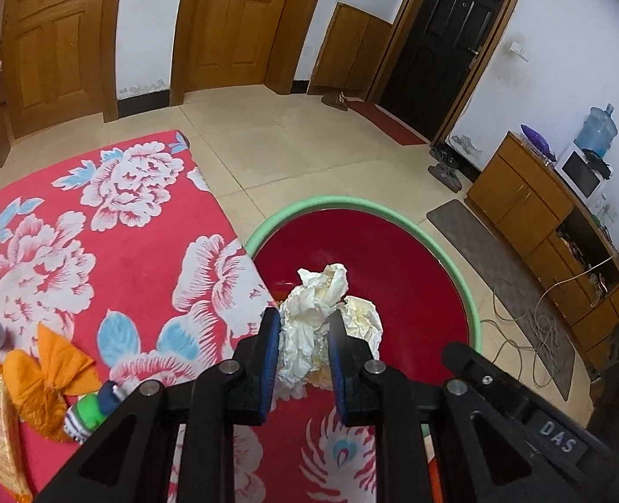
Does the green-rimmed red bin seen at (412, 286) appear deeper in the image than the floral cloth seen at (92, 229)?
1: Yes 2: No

1

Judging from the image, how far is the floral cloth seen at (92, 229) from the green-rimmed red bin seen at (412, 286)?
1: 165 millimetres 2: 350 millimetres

2

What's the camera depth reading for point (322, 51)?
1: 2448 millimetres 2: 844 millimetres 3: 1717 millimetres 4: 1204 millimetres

3

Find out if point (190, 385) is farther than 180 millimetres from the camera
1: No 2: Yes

1

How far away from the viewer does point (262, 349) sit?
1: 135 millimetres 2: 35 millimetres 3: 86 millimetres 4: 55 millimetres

3

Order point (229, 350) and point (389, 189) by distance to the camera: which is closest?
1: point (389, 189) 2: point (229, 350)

2

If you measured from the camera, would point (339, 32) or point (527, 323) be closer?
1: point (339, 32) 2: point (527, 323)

2

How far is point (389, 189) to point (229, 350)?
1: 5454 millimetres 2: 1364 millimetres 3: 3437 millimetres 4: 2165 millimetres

2

